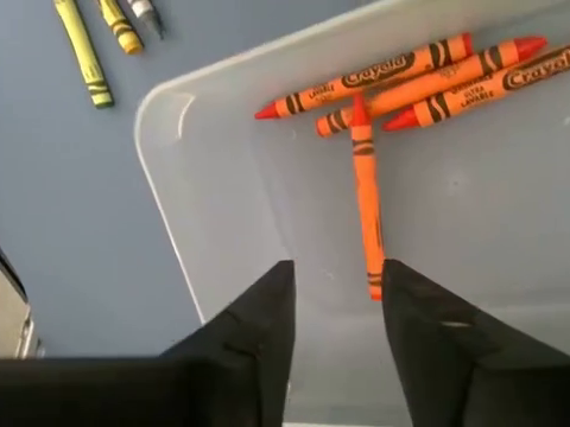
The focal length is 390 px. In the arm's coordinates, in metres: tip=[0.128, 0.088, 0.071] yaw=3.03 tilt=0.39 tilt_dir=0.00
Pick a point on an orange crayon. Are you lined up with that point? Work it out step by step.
Orange crayon: at (435, 55)
Spot straight below the gripper: (392, 196)
Error right in the picture ≈ 0.012 m
Error up in the picture ≈ 0.058 m
Picture right, in the arm's axes = (cos(yaw), sin(yaw)) = (cos(3.03), sin(3.03)) = (-0.994, 0.111)
Picture up, in the arm's axes = (-sin(yaw), cos(yaw)) = (-0.111, -0.994)
Move = error right × picture right + error up × picture up = 0.012 × (-0.994, 0.111) + 0.058 × (-0.111, -0.994) = (-0.018, -0.056) m
Goal = tip + move = (0.128, 0.088) + (-0.018, -0.056) = (0.110, 0.032) m
Length of the move = √((-0.018)² + (-0.056)²) = 0.059 m
Lined up (within 0.02 m)? 0.059 ≥ 0.02, so no
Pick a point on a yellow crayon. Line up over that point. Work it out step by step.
Yellow crayon: at (74, 29)
Spot straight below the gripper: (392, 196)
Error right in the picture ≈ -0.157 m
Error up in the picture ≈ 0.070 m
Picture right, in the arm's axes = (cos(yaw), sin(yaw)) = (cos(3.03), sin(3.03)) = (-0.994, 0.111)
Picture up, in the arm's axes = (-sin(yaw), cos(yaw)) = (-0.111, -0.994)
Move = error right × picture right + error up × picture up = -0.157 × (-0.994, 0.111) + 0.070 × (-0.111, -0.994) = (0.148, -0.087) m
Goal = tip + move = (0.128, 0.088) + (0.148, -0.087) = (0.276, 0.001) m
Length of the move = √(0.148² + (-0.087)²) = 0.172 m
Already lined up (within 0.02 m)? 0.172 ≥ 0.02, so no
